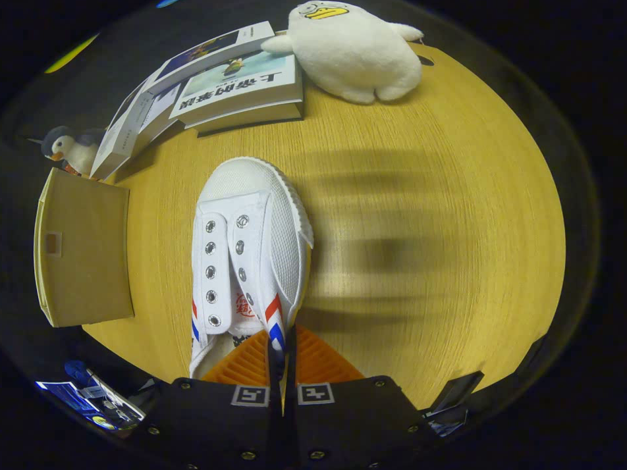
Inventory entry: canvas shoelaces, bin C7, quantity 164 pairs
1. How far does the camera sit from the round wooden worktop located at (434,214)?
approximately 7.9 inches
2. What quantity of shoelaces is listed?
The listed quantity is 164 pairs.
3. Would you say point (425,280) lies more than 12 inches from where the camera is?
no
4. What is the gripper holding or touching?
The gripper's orange fingers are at the heel end of a white shoe.
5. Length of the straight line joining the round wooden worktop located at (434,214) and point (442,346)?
approximately 6.5 inches
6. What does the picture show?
A wide-angle view from above a gripper shows a white shoe on a wooden surface, with books, a white plush toy, a small penguin figure and a beige box around it.
